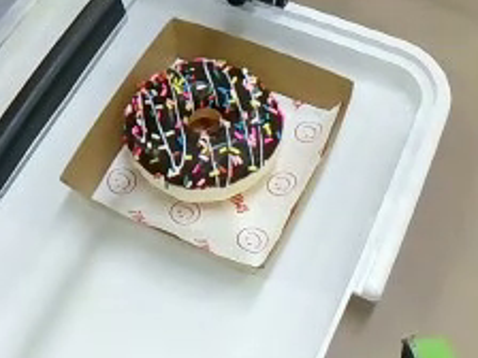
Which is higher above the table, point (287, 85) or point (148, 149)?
point (148, 149)
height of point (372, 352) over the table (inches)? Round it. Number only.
0
